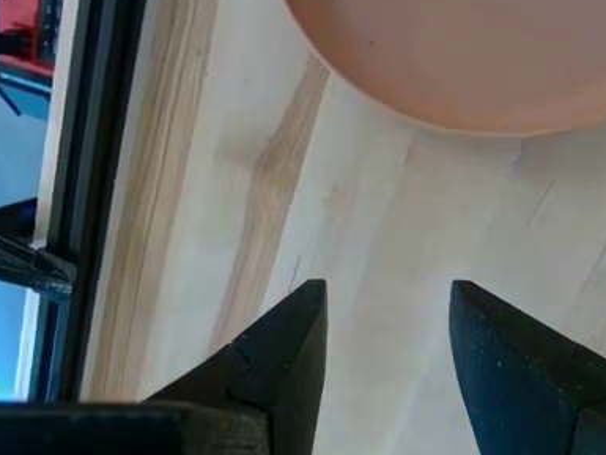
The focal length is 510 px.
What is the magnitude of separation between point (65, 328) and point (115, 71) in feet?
0.465

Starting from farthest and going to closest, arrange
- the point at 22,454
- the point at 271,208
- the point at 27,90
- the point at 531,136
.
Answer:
1. the point at 27,90
2. the point at 271,208
3. the point at 531,136
4. the point at 22,454

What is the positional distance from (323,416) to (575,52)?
210mm

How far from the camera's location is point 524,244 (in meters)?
0.213

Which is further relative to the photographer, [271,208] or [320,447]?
[320,447]

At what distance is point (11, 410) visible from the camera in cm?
3.9

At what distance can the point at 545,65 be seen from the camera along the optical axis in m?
0.193

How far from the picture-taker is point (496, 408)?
0.079 meters

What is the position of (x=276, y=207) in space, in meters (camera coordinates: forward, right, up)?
(0.249, -0.012, 0.010)

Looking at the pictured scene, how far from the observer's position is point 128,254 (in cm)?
28.6

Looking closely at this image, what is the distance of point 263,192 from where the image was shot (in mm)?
249

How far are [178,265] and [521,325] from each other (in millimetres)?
221

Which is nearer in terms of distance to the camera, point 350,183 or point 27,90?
point 350,183

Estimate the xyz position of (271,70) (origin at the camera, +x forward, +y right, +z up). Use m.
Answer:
(0.232, -0.014, 0.072)

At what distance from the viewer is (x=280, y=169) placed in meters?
0.243

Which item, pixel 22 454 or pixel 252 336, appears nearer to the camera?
pixel 22 454

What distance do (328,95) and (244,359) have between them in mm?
174

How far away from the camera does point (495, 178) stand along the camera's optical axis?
0.210 metres

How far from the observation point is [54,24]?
31.40 inches

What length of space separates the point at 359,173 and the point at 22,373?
24.2 centimetres

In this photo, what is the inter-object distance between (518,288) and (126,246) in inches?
7.95

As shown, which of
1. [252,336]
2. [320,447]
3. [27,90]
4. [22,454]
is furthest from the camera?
[27,90]

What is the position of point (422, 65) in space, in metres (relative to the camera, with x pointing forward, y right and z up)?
(0.208, 0.050, 0.068)
